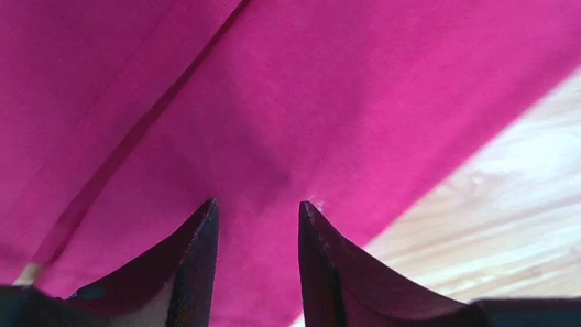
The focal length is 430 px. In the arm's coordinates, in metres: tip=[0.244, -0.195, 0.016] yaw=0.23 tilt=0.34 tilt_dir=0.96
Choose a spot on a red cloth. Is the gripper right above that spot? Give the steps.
Red cloth: pixel (391, 22)
Where the gripper would land: (250, 194)
Gap right in the image ≈ 0.043 m
Gap up in the image ≈ 0.062 m
Image right, in the arm's axes = (cos(yaw), sin(yaw)) = (cos(0.23), sin(0.23)) = (0.974, 0.228)
Image up, in the arm's axes = (-sin(yaw), cos(yaw)) = (-0.228, 0.974)
Move = gap right × image right + gap up × image up = 0.043 × (0.974, 0.228) + 0.062 × (-0.228, 0.974) = (0.028, 0.070) m
New position = tip + move = (0.244, -0.195) + (0.028, 0.070) = (0.272, -0.125) m
Distance to move = √(0.028² + 0.070²) = 0.075 m
Lined up (within 0.02 m)? 0.075 ≥ 0.02, so no
